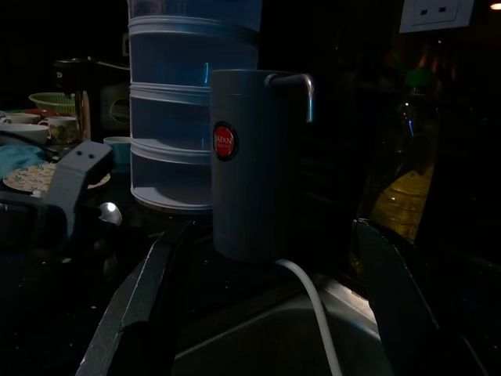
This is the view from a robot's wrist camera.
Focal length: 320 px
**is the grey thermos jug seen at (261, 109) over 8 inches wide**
nope

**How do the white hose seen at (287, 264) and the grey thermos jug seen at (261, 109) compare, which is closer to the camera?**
The grey thermos jug, I think.

